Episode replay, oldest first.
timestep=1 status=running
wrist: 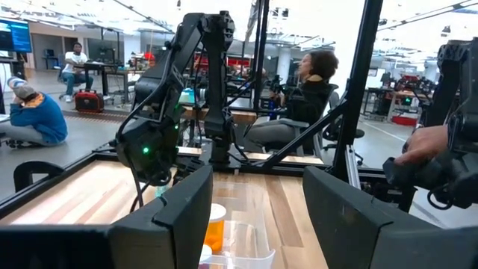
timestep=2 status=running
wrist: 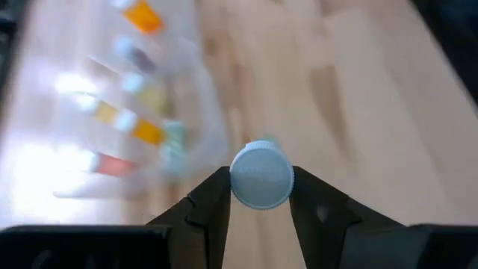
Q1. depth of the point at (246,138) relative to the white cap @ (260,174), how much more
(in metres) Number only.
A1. 0.20

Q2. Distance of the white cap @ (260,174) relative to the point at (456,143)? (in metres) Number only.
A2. 0.24

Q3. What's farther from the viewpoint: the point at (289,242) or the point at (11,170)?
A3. point at (11,170)

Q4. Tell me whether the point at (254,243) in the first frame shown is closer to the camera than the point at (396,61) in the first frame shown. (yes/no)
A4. yes

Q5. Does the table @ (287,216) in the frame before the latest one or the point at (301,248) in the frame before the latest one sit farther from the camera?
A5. table @ (287,216) in the frame before the latest one

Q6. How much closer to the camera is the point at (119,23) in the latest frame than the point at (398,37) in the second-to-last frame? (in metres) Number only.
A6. 4.03

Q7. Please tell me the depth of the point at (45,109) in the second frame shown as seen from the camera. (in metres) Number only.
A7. 0.44

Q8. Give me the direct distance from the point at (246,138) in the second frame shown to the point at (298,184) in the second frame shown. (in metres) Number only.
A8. 0.21

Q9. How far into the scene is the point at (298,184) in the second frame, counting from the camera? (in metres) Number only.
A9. 0.09

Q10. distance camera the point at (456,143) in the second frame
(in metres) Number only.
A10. 0.23

